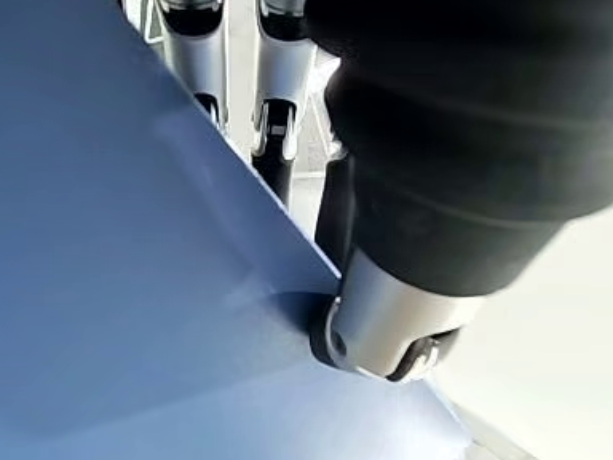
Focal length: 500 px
Prompt: checking depth order, the spot at (284,310) or the spot at (16,312) nearer the camera?
A) the spot at (284,310) B) the spot at (16,312)
Response: B

Prompt: Is the spot at (438,165) more remote from the camera than the spot at (19,446)?
A) No B) Yes
Response: A

Prompt: Range to the spot at (229,317)?
A) 7 centimetres B) 12 centimetres C) 4 centimetres
Response: B

Prompt: Distance from camera to the spot at (229,411): does it exceed 17 centimetres?
A) No B) Yes
Response: A

Prompt: Please report the distance between the lens and the spot at (238,181).
A) 10 centimetres B) 5 centimetres
Response: A

